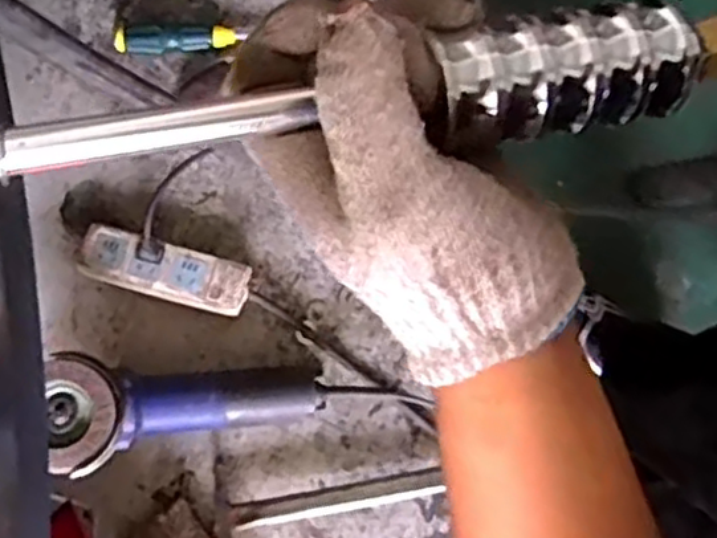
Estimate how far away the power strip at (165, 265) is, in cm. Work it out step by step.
Edge pixels: (79, 248), (249, 296)
True size ≈ 18.0 cm
Size in the image = sqrt((249 - 79)^2 + (296 - 248)^2) = 177 px
Focal length ≈ 870 px
Depth = focal length * true size / size in the image = 870 * 18.0 / 177 = 88.5 cm
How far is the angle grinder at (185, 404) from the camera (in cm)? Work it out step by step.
Edge pixels: (46, 406), (325, 406)
True size ≈ 27.4 cm
Size in the image = 325 - 46 = 279 px
Depth = focal length * true size / size in the image = 870 * 27.4 / 279 = 85.4 cm
